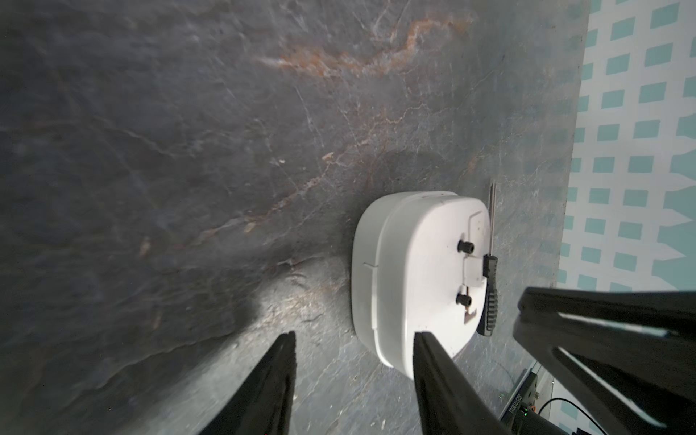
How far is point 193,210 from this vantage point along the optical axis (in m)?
0.086

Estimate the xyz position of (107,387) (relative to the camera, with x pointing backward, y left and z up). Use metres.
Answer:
(-0.076, 0.076, -0.052)

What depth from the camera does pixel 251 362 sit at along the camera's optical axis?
10.5 cm

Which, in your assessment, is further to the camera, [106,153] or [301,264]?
[301,264]

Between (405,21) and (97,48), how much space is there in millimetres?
142

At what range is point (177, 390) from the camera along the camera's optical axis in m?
0.088

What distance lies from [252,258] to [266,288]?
0.049 feet

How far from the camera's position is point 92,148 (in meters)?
0.069

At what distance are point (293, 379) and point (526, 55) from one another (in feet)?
1.181

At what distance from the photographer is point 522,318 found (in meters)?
0.136

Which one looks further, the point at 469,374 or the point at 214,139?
the point at 469,374

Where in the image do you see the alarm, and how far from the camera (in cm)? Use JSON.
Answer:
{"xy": [414, 271], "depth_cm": 11.0}

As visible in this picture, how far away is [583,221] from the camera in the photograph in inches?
20.79

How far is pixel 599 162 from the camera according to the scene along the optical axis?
50.3 centimetres

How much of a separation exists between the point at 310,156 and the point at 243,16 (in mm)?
54

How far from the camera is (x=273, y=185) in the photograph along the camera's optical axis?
103 millimetres

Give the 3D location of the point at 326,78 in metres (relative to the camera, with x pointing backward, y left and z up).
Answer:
(-0.114, 0.012, 0.058)

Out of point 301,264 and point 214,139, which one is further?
point 301,264
